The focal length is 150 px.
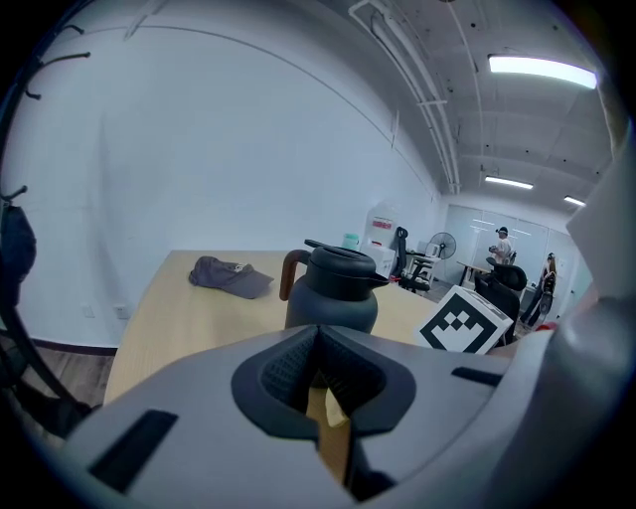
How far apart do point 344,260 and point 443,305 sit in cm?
12.1

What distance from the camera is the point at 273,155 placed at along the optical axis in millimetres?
829

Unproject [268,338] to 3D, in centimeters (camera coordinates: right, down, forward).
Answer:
(-3.0, 5.4, 8.4)

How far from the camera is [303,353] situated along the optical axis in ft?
0.284

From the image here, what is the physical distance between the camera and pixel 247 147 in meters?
0.725

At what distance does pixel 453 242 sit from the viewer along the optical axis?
3.567 metres

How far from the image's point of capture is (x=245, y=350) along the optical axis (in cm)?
6.8

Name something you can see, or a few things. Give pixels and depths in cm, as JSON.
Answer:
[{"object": "limp grey cap", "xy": [230, 275], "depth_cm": 43.3}]

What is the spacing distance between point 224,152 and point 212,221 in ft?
1.273

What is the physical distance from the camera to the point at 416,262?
225.4 cm

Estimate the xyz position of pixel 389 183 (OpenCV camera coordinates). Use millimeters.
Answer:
(894, -854, 1675)

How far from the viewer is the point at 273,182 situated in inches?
34.80

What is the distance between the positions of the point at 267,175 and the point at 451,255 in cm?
519.6

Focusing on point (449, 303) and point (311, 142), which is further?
point (311, 142)

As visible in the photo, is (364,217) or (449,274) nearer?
(364,217)

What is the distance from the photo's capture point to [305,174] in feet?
3.280

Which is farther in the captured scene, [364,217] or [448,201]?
[448,201]

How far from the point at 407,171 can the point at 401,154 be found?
31.3cm
